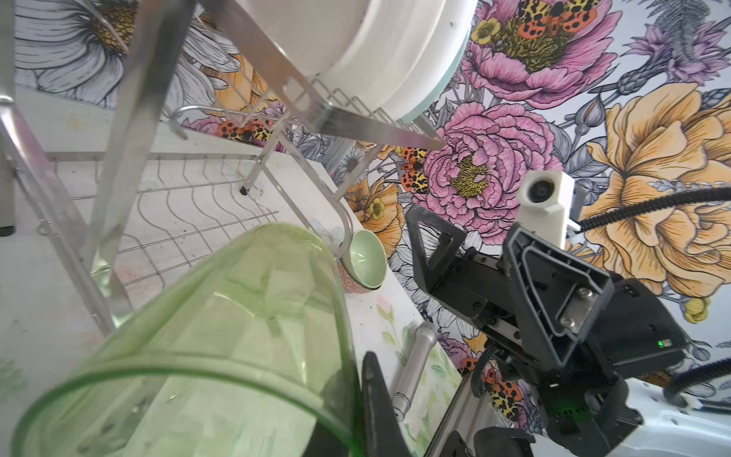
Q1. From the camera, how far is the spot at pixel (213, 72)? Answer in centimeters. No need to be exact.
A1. around 51 cm

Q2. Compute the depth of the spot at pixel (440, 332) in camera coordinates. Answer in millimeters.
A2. around 743 mm

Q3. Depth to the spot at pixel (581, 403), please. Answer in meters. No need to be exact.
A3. around 0.23 m

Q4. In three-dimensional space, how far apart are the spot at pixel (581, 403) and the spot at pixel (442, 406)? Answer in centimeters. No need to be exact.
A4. around 36 cm

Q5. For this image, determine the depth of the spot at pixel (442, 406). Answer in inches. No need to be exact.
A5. around 21 in

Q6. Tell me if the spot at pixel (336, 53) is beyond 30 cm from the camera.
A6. no

